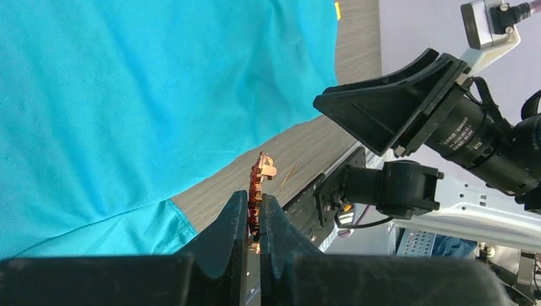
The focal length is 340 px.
Input: If you measured from the camera, would point (x=263, y=107) or point (x=68, y=242) be closer?
Output: Point (x=68, y=242).
Input: For this image, determine the depth of point (x=535, y=160). (Unit: cm)
Output: 27.9 cm.
Input: how far away is point (x=211, y=21) from the camera in this shot
(Unit: cm)
Output: 32.7 cm.
Input: Estimate the distance between the camera and point (x=279, y=249). (Unit: cm)
Output: 8.2 cm.
Input: What's the z-distance of point (x=272, y=124) from the camera? (Unit: cm)
Output: 41.1 cm.
Input: Distance of point (x=82, y=60) from the lens? (Unit: cm)
Output: 22.8 cm.
Input: If I drew a straight line from point (x=82, y=60) to point (x=272, y=124), how long would it be? (Unit: cm)
Output: 22.6 cm.
Input: How far apart, point to point, are point (x=535, y=160) and point (x=68, y=242)? (Unit: cm)
Output: 35.7 cm.
